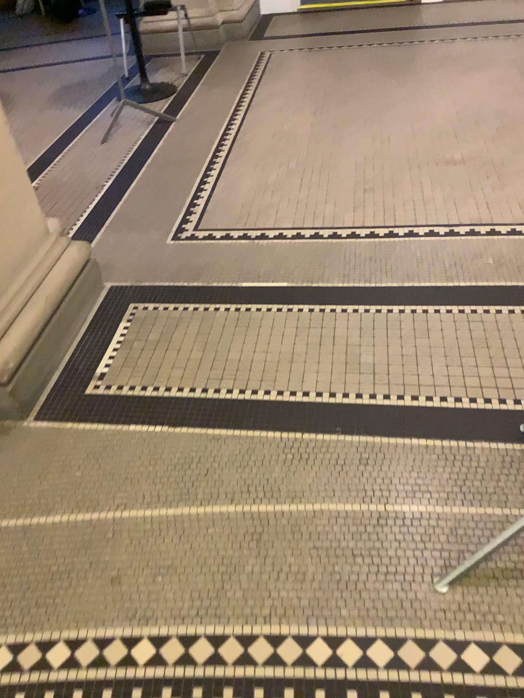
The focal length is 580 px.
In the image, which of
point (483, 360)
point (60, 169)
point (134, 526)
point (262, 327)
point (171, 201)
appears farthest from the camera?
point (60, 169)

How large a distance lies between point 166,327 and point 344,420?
2.50 ft

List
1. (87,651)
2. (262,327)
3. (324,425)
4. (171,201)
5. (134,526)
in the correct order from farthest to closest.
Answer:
(171,201) → (262,327) → (324,425) → (134,526) → (87,651)

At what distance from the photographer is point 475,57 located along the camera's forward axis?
4.16 m

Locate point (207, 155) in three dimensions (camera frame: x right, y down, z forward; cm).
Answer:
(-30, -105, 326)

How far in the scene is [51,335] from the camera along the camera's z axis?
1951 millimetres

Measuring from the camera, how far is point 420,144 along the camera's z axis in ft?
10.1

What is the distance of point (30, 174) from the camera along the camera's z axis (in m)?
3.29

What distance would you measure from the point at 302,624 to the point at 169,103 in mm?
3750

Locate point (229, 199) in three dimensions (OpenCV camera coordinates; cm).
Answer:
(-15, -69, 281)

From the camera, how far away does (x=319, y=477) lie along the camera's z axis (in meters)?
1.53

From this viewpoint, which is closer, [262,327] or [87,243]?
[262,327]

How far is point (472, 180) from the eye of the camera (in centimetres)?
272

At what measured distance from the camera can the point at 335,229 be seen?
2.50 meters

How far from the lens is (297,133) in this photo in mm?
3391

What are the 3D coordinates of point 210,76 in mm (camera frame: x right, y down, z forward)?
(-399, -2092, 4551)

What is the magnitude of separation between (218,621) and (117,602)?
9.5 inches

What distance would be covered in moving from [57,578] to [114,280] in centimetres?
128

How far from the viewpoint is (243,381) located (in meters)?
1.83

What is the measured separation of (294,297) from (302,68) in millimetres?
3022

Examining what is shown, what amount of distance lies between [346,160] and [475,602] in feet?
7.66

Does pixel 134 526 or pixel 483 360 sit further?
pixel 483 360

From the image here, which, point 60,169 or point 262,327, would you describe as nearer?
point 262,327
